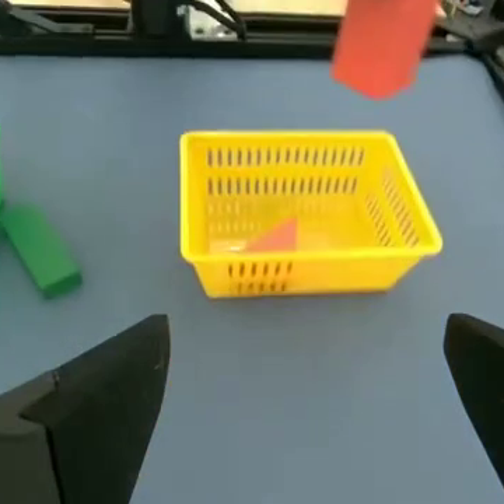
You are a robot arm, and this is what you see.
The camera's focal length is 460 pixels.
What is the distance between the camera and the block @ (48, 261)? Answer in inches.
11.1 in
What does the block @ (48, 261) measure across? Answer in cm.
2.7 cm
